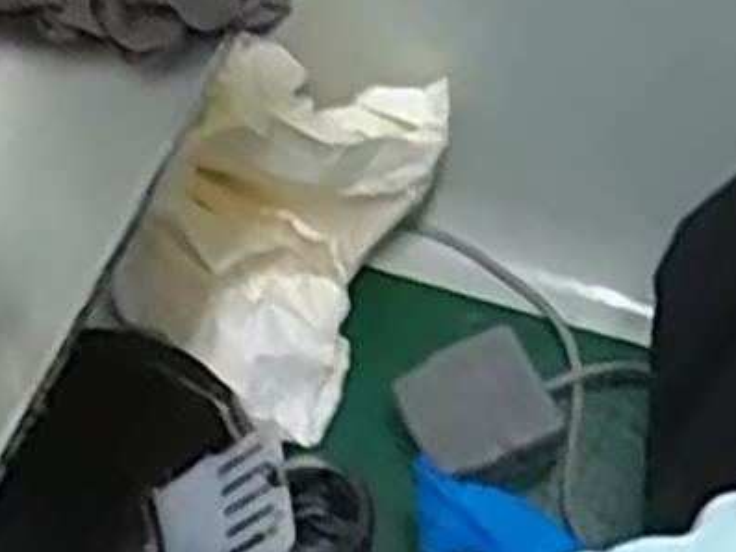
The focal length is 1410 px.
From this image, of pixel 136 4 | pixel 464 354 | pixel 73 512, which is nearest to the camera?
pixel 136 4

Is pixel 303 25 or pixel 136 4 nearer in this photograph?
pixel 136 4

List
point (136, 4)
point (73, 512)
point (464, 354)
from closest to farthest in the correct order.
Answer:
point (136, 4), point (73, 512), point (464, 354)

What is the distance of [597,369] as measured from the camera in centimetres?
84.4

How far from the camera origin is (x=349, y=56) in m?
0.874

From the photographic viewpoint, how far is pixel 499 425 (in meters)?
0.811

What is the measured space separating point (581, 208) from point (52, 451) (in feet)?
1.144

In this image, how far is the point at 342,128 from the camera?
794 millimetres

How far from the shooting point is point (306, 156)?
30.01 inches

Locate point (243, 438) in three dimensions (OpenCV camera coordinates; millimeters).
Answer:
(-67, 87, 758)

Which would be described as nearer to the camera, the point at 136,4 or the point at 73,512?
the point at 136,4

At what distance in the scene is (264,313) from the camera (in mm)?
811

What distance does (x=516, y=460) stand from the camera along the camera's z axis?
2.633 ft

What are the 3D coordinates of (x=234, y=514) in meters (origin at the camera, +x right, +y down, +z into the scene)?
(-0.071, 0.126, 0.743)

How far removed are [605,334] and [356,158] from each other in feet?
0.660

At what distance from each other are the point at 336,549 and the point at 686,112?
0.309m

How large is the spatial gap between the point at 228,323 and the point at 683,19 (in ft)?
0.981

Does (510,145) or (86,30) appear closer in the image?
(86,30)

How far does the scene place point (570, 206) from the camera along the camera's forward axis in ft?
2.848

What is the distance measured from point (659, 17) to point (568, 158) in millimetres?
123

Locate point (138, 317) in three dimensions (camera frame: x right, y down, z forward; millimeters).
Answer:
(-135, 25, 822)

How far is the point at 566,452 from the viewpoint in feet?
2.696

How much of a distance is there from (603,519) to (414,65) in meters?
0.290
